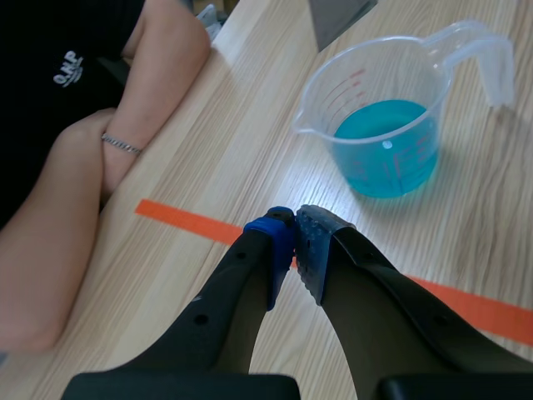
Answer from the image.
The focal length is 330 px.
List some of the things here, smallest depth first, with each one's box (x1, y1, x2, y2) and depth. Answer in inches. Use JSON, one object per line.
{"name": "orange tape strip", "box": [136, 199, 533, 346], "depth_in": 7.4}
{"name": "clear plastic measuring cup", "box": [292, 21, 514, 198], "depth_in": 10.5}
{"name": "silver chain bracelet", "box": [102, 132, 142, 155], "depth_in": 16.9}

